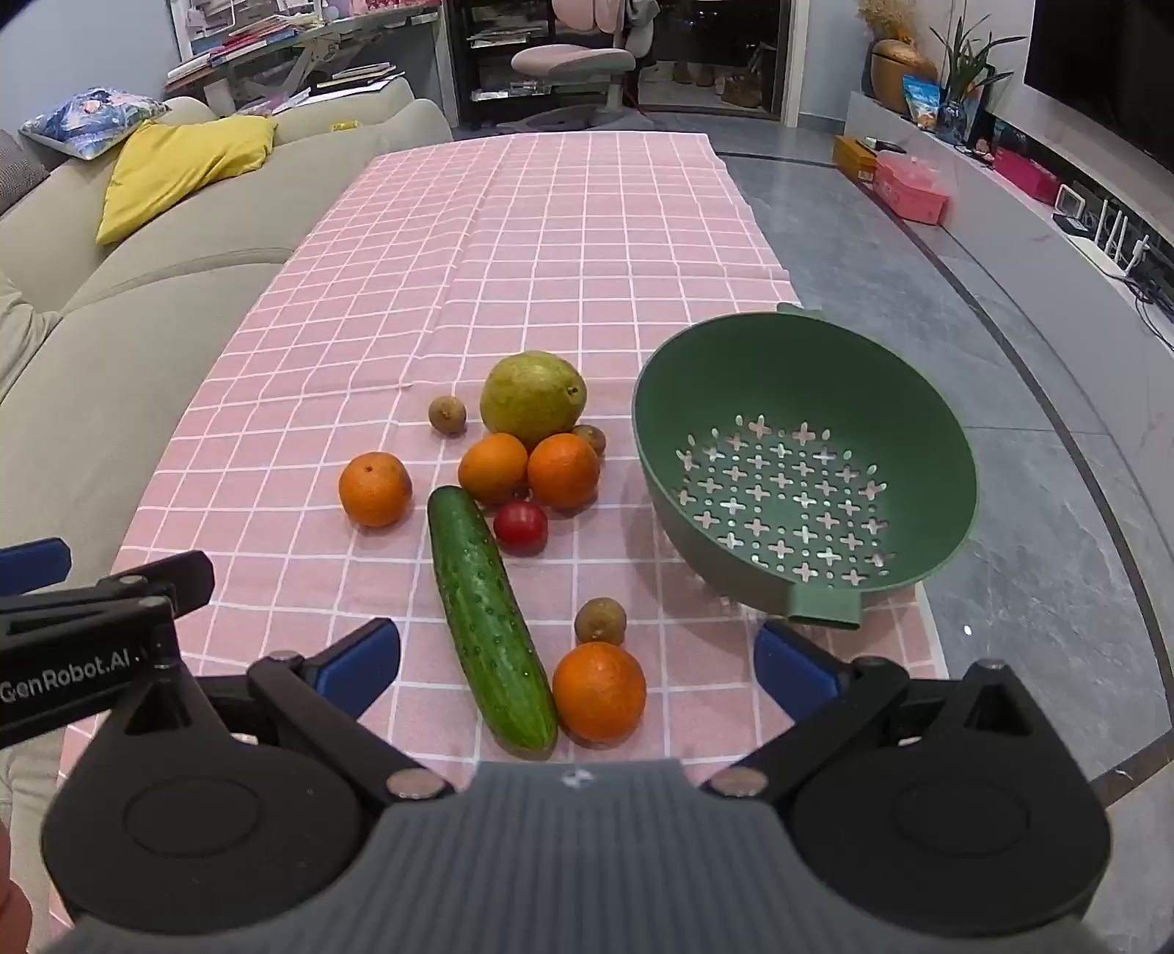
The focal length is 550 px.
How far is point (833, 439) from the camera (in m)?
0.357
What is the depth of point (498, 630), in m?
0.256
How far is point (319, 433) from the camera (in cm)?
39.4
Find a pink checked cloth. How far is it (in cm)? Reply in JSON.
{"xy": [514, 221], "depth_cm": 60.0}
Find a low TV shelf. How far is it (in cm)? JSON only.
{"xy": [997, 229], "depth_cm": 123.8}
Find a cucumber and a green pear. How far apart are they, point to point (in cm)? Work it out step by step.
Cucumber: pixel (489, 621), depth ≈ 25.9 cm
Green pear: pixel (534, 397), depth ≈ 32.6 cm
Gap across the image ≈ 12.1 cm
Depth gap = 32.6 - 25.9 = 6.7 cm
Total distance = √(gap across the image² + depth gap²) = √(12.1² + 6.7²) = 13.8 cm
